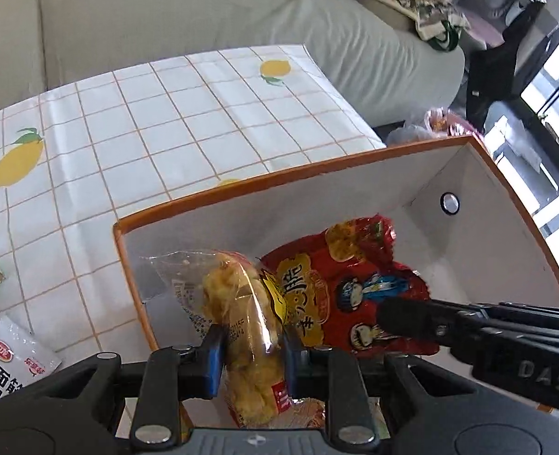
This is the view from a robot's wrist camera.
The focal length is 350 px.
Estimate the distance between the camera and the surface at column 413, row 262. Roughly is fine. Write numbers in words. Thirty-two centimetres
Estimate the distance between the camera and the surface at column 549, row 233. Roughly is fine. Write numbers in words. One hundred fifty-five centimetres
Estimate the distance between the camera and the surface at column 445, row 211. Roughly is fine. Write numbers in words. Thirty-two centimetres
